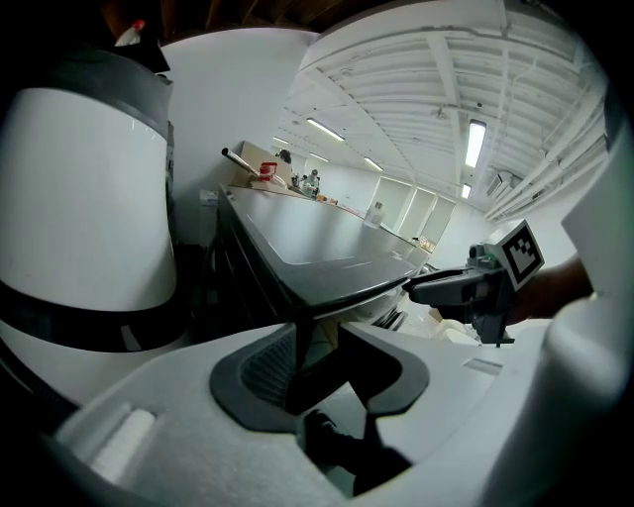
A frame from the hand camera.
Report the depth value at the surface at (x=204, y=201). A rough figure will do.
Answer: 77 cm.
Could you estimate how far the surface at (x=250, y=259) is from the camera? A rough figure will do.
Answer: 17 cm.
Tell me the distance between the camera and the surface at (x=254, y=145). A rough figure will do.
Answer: 114 cm.
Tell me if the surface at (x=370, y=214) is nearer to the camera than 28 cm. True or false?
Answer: False.
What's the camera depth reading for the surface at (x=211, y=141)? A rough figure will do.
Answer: 91 cm.
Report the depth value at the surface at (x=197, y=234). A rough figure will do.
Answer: 125 cm.
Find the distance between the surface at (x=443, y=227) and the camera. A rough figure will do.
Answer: 434 cm.
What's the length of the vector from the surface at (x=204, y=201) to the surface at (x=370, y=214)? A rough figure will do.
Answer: 94 cm.
